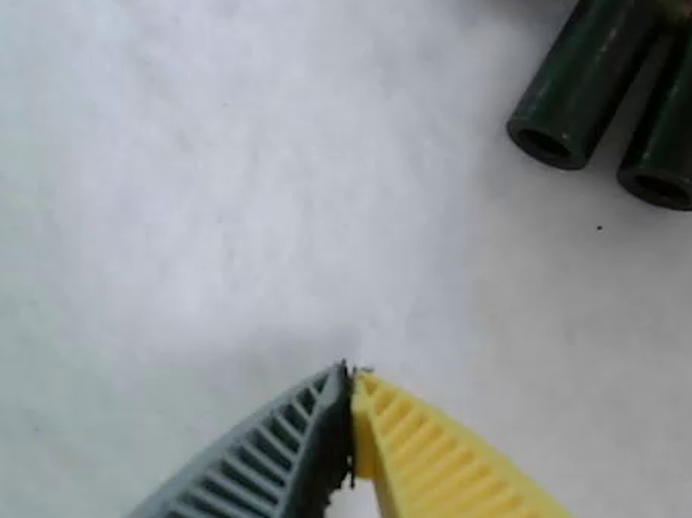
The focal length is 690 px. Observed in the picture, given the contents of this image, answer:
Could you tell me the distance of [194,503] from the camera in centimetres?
9.7

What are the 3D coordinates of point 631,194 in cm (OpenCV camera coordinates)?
(5.9, -1.3, 14.0)

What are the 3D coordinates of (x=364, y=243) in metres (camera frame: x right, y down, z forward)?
(0.004, -0.003, 0.145)

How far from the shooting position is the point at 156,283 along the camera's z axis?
0.486 feet

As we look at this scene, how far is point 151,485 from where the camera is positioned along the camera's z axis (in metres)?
0.14

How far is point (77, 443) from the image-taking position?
0.472 feet

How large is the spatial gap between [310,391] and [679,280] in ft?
0.25

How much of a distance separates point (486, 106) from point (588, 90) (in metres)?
0.02

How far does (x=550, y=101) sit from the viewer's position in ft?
0.43

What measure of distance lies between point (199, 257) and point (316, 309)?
2.8 cm

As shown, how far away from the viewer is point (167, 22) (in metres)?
0.16

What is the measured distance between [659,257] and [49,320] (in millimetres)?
127

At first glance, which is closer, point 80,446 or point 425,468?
point 425,468

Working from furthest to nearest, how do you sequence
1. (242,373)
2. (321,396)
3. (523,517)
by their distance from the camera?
(242,373) → (321,396) → (523,517)

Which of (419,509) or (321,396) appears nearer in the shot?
(419,509)

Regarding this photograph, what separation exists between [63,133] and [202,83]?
3.2cm

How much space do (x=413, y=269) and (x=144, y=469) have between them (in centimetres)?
6.7

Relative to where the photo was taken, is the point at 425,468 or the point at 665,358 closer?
the point at 425,468

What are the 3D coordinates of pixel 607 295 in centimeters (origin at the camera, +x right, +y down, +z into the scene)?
(5.3, 0.7, 13.7)

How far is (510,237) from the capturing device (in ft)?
0.46

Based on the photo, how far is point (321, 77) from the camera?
0.15 meters

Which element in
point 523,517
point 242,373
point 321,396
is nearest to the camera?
point 523,517

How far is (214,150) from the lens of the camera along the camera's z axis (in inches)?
6.00
